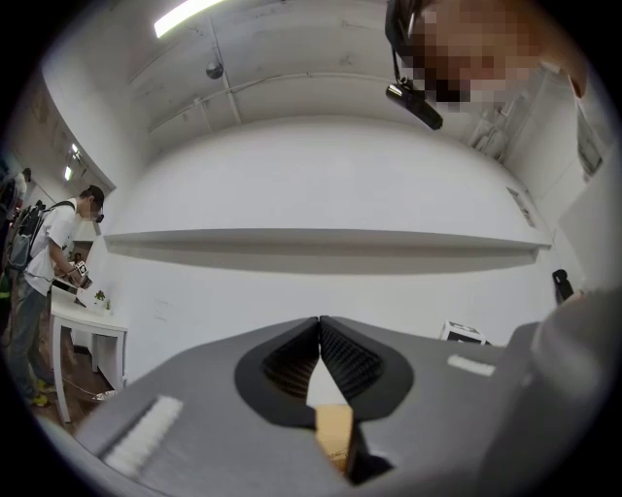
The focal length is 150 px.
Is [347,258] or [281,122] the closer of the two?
[347,258]

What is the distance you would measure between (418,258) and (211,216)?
1133mm

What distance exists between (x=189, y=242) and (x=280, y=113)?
1.63 m

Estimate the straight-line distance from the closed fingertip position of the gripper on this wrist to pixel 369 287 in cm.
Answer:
61.1

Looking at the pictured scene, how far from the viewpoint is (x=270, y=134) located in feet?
3.63

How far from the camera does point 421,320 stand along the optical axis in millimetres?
555

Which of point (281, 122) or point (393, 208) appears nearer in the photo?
point (393, 208)

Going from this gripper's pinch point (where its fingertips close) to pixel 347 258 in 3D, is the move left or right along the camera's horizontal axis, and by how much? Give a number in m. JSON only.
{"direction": "right", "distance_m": 0.165}

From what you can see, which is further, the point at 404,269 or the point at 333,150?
the point at 333,150

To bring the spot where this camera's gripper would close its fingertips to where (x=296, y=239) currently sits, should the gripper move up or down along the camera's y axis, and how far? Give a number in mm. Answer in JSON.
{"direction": "up", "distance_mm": 93}

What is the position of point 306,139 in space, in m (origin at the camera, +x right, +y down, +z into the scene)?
(-0.049, -0.864, 1.009)

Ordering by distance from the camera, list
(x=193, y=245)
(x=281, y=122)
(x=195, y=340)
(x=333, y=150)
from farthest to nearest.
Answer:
(x=281, y=122), (x=333, y=150), (x=193, y=245), (x=195, y=340)

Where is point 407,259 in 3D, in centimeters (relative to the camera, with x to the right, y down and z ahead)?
(50.3, 6.5, 69.5)

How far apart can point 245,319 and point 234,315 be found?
0.196 ft

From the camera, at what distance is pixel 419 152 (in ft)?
3.02

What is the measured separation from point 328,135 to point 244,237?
41.30 inches

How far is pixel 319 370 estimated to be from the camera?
1.630 feet

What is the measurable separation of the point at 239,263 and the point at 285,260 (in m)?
0.25

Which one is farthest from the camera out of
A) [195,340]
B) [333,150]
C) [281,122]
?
[281,122]

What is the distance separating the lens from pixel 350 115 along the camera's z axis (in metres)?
1.29

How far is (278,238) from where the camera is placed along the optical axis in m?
0.70

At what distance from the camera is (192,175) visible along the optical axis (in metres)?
0.91

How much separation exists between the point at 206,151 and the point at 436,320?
85.42 inches

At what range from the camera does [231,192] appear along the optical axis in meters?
0.76

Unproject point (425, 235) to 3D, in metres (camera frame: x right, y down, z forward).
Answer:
(0.537, -0.058, 0.598)

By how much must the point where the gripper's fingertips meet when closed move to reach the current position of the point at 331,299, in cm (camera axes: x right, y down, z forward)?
(7.8, 18.1, 52.2)

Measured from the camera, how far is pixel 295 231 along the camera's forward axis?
2.079 feet
